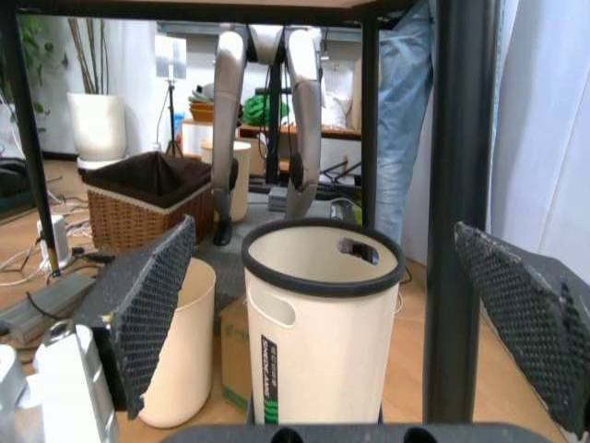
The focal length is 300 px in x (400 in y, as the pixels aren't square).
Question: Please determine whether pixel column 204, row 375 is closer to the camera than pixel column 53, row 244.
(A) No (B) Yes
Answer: (B)

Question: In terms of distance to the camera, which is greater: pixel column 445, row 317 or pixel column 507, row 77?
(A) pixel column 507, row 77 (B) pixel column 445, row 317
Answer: (A)

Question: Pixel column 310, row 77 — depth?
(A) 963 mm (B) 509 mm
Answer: (A)

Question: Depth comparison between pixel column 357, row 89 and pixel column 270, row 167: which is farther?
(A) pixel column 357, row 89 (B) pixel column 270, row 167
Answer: (A)

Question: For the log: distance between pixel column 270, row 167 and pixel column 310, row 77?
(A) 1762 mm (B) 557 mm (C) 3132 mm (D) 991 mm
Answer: (D)

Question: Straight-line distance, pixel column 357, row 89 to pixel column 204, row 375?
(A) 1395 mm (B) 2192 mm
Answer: (B)

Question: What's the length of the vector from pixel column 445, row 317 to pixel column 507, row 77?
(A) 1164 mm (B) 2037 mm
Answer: (A)

